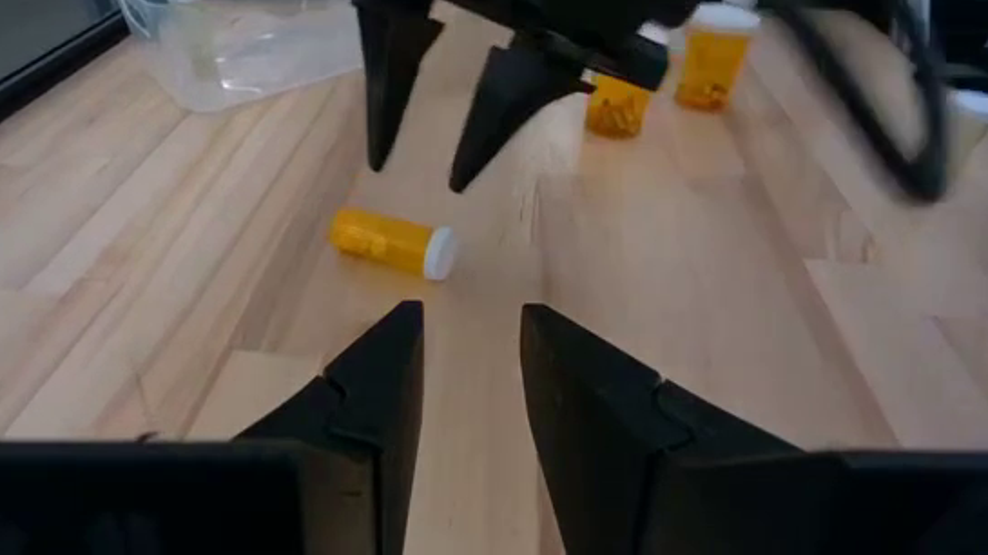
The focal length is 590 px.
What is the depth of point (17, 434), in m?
0.23
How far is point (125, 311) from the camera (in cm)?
28.5
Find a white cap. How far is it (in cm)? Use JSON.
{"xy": [443, 243], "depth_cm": 29.0}
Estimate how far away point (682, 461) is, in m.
0.06
